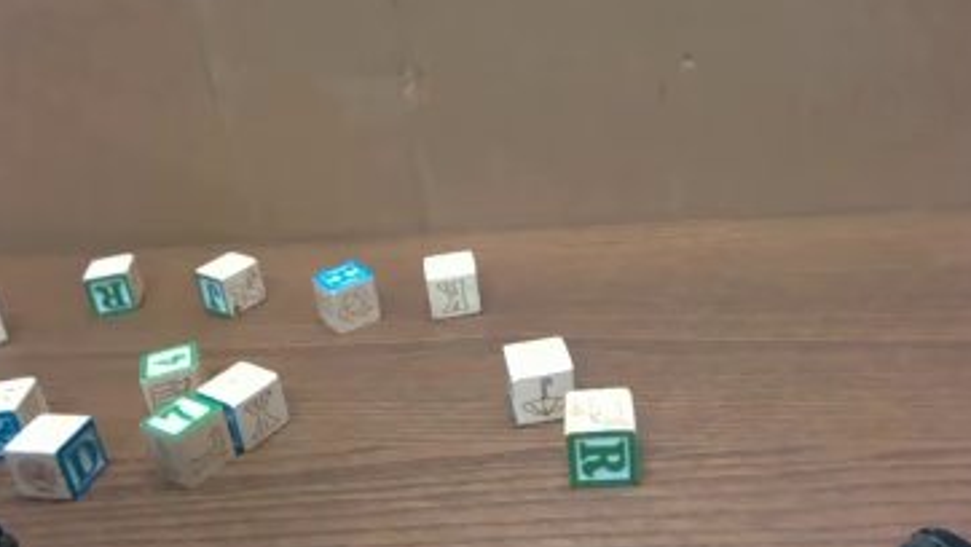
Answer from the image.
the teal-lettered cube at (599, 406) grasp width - 3.0 centimetres
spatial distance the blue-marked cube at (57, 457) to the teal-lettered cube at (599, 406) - 25.6 centimetres
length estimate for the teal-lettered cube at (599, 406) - 4.2 centimetres
